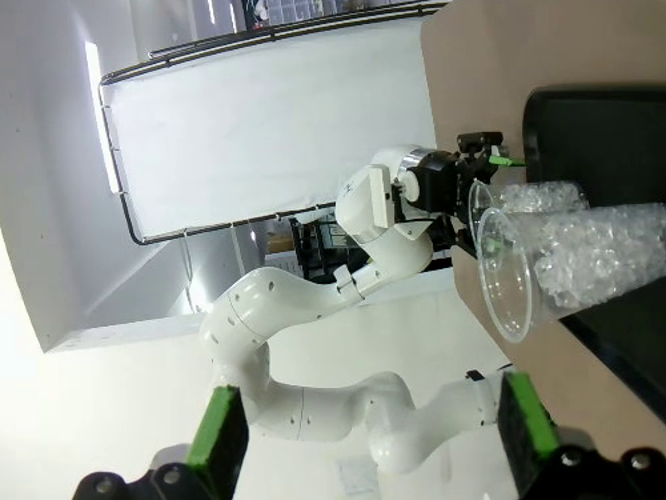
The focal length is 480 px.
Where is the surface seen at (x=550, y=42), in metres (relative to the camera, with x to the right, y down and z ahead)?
(0.223, -0.212, 0.420)

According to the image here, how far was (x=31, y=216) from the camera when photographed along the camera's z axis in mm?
2230

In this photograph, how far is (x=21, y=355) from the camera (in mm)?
2108

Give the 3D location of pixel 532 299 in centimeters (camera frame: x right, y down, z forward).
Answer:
(12.2, 3.0, 27.3)

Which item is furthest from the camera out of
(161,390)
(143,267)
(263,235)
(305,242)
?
(263,235)

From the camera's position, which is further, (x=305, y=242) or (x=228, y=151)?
(x=305, y=242)

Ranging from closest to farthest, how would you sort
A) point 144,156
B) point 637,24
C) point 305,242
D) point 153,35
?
point 637,24 < point 144,156 < point 153,35 < point 305,242

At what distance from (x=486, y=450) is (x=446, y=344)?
740 millimetres

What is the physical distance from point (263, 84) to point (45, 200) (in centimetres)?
142.0

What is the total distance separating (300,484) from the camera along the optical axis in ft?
7.417

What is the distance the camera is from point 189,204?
2392 mm

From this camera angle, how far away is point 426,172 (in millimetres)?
564

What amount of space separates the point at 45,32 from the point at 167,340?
6.894 feet

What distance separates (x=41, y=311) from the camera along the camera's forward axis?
2220 mm

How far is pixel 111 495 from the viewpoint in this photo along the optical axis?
8.6 cm

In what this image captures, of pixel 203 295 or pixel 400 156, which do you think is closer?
pixel 400 156

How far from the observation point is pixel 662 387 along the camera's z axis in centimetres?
33.2

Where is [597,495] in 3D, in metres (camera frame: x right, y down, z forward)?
(0.055, 0.052, 0.080)

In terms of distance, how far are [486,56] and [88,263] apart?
2825 mm

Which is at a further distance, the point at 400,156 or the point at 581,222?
the point at 400,156

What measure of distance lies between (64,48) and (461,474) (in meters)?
3.552

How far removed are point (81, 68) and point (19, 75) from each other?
76.1 cm

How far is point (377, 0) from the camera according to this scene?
5.253m
